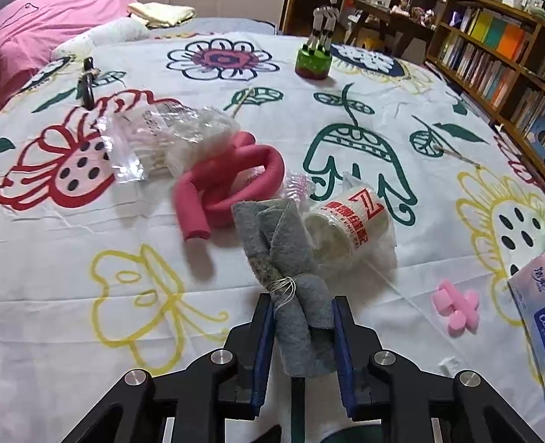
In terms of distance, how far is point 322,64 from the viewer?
31.3 cm

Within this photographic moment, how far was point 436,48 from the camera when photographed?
51.83 inches

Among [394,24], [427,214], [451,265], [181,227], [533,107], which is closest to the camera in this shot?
[181,227]

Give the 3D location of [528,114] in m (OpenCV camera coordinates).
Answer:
(1.014, -0.454, 0.745)

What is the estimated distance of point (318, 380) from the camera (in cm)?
12.3

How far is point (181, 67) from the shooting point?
1.004ft

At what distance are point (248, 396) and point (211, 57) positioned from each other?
388 mm

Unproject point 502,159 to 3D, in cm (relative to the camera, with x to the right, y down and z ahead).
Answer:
(31.8, -9.0, 29.7)

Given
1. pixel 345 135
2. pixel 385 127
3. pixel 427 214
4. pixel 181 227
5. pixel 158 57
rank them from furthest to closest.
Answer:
1. pixel 158 57
2. pixel 385 127
3. pixel 345 135
4. pixel 427 214
5. pixel 181 227

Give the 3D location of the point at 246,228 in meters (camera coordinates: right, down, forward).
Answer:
(-0.011, 0.003, 0.125)

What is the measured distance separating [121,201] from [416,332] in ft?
0.667

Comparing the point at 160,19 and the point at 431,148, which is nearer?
the point at 431,148

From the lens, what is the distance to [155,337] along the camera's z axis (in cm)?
12.6

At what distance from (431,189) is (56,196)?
30.7 cm

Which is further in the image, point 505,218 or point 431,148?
point 431,148

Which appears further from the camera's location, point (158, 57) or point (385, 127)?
point (158, 57)

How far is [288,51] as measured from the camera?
37.6 cm

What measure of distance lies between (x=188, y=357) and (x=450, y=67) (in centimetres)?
181.1

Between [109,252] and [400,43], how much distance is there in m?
1.933

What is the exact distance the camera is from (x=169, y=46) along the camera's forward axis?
0.355 metres

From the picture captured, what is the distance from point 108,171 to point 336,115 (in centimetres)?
21.7

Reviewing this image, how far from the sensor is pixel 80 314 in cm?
12.5

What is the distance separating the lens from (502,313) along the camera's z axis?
0.504 feet
